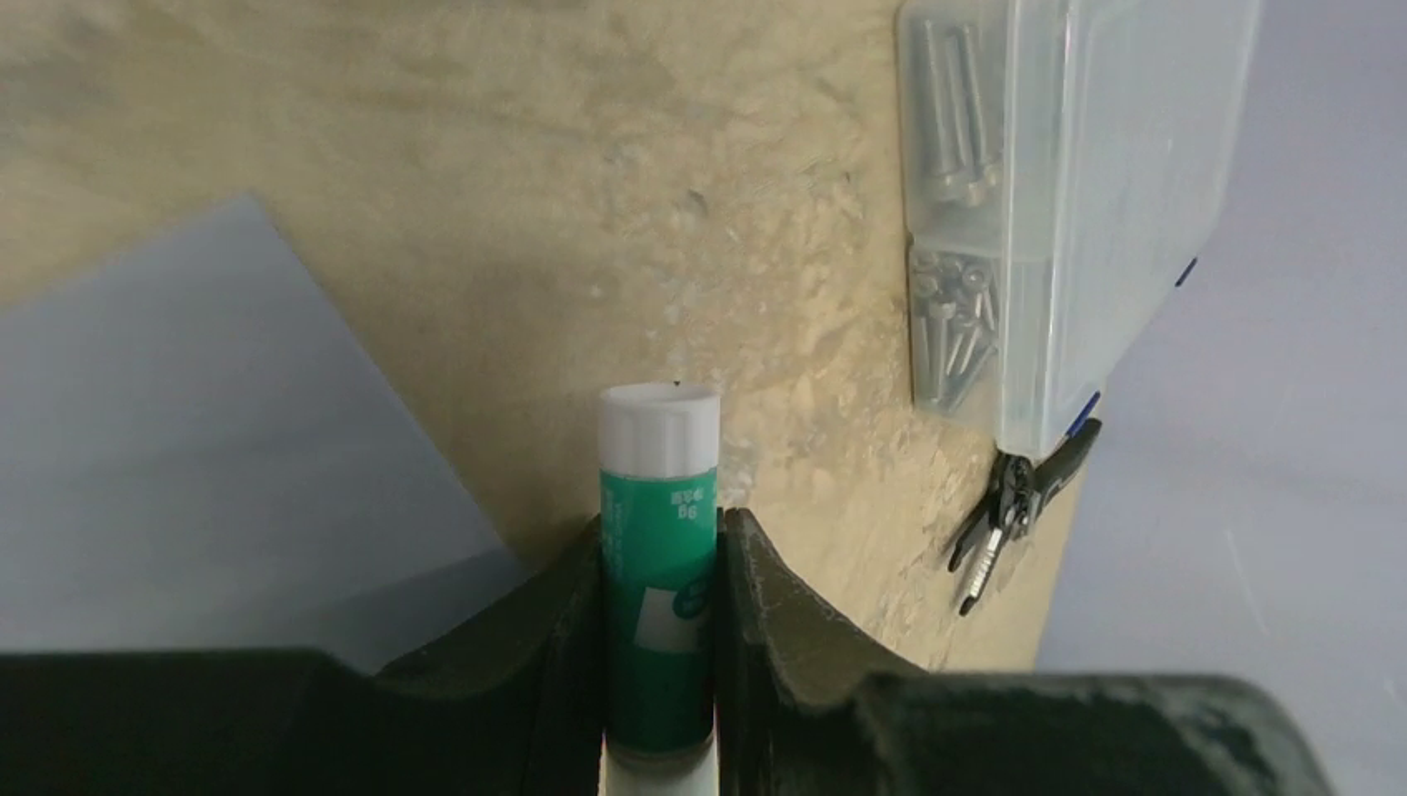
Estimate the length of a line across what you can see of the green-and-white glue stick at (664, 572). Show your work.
Actual size ~ 1.7 cm
Edge pixels: (608, 572), (712, 572)
Size in pixels = 712 - 608 = 104 px
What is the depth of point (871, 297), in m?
0.206
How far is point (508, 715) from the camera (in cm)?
6.0
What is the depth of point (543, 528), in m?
0.139
